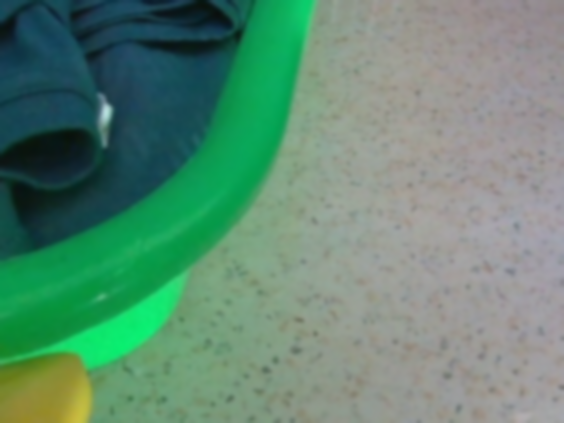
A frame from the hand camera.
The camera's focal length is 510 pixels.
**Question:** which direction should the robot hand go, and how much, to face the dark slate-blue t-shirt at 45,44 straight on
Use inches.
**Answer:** left by 4.1 inches, up by 1.6 inches

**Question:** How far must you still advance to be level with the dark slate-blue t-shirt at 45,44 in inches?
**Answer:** 4.5 inches

